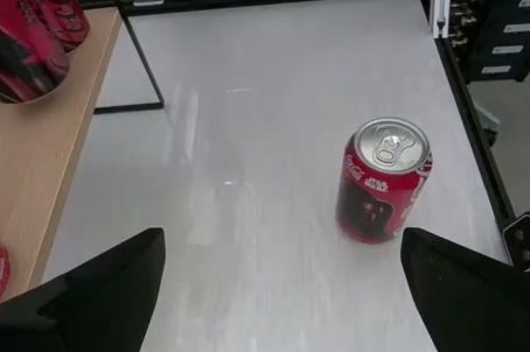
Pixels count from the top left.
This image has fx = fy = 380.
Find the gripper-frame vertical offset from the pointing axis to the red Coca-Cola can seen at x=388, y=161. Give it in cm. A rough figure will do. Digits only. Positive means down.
3

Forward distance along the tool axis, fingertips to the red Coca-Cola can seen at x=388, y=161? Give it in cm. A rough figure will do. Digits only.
16

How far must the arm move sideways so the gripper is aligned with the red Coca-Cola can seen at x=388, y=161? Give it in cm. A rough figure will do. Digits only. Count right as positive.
9

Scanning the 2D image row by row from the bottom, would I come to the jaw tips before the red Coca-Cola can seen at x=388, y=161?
yes

